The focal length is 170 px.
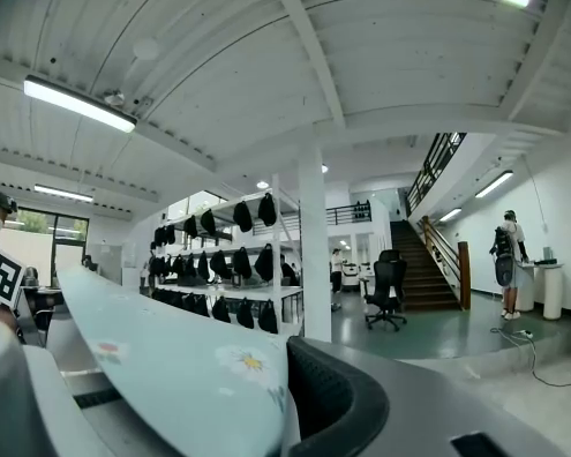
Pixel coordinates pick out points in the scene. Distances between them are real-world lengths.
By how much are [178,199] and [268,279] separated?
9.325 feet

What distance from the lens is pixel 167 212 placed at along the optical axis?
4921mm

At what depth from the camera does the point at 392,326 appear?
205.2 centimetres

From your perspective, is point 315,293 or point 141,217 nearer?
point 315,293

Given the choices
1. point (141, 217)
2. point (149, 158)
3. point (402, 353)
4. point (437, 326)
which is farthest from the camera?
point (141, 217)

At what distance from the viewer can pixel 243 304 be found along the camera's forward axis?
127.6 centimetres

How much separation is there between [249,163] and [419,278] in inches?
161.09

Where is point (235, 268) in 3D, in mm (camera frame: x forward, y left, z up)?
(1327, 394, -309)

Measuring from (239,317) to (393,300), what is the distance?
6.632 ft

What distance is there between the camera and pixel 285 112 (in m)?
1.781

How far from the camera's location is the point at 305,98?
1601 millimetres

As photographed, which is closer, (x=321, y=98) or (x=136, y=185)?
(x=321, y=98)

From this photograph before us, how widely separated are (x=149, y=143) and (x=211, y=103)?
881mm

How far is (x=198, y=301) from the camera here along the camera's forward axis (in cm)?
146.3

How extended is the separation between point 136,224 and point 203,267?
4.409m

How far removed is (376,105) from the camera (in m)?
1.569

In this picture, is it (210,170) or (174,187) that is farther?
(174,187)

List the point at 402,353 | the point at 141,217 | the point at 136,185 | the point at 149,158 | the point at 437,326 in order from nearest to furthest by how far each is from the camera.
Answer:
the point at 402,353, the point at 437,326, the point at 149,158, the point at 136,185, the point at 141,217

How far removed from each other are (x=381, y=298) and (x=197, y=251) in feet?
7.781

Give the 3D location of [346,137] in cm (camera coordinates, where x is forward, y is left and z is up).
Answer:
(179.7, -66.2, 101.7)

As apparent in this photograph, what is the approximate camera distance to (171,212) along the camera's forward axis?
5058 mm

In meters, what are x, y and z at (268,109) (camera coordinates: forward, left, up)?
(1.731, 0.191, 1.291)

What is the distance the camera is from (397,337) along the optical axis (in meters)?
1.667
